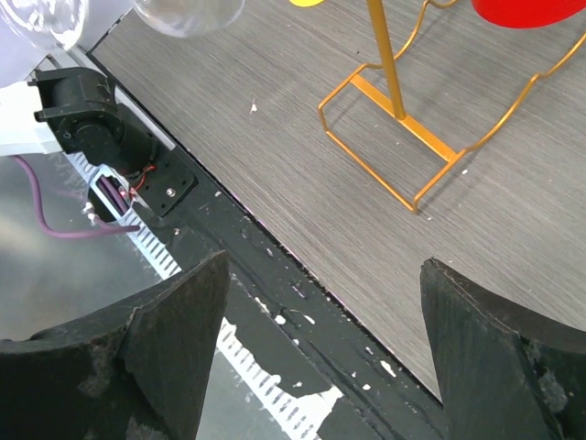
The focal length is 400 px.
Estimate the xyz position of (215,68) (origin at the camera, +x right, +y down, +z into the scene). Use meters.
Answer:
(-0.107, -0.212, 0.565)

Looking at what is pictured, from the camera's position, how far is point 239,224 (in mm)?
485

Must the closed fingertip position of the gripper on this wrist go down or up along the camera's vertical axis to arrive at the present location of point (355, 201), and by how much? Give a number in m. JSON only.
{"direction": "up", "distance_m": 0.038}

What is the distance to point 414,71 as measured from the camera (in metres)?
0.454

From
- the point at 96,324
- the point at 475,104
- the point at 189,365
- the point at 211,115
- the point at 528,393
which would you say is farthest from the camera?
the point at 211,115

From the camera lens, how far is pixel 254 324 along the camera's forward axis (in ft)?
1.448

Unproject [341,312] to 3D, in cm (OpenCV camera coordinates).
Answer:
(5.2, 9.7, 41.4)

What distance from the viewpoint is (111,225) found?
555mm

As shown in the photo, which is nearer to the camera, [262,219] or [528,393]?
[528,393]

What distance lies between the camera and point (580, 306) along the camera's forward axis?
33.4 cm

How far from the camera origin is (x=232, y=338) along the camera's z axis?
17.62 inches

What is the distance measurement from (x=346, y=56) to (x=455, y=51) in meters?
0.131

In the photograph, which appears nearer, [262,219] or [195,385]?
[195,385]

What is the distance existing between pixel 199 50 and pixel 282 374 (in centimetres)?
45.7

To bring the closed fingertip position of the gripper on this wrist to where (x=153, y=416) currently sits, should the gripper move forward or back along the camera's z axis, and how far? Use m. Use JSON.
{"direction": "back", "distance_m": 0.058}

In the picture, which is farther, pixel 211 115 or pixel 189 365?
pixel 211 115

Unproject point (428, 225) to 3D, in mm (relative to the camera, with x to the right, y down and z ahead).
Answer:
(142, 5, 403)

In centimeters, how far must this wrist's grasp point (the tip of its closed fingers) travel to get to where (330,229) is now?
29.4

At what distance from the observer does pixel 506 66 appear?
0.415 metres

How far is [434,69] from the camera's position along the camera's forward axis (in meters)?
0.446

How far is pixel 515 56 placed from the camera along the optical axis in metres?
0.415

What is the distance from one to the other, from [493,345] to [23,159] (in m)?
0.740

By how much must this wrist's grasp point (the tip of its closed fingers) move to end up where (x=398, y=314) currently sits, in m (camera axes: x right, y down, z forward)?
(0.096, 0.078, 0.242)

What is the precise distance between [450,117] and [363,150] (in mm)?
103

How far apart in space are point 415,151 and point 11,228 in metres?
0.591

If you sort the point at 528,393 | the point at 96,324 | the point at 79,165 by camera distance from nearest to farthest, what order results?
the point at 528,393, the point at 96,324, the point at 79,165

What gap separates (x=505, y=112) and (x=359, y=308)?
0.856ft
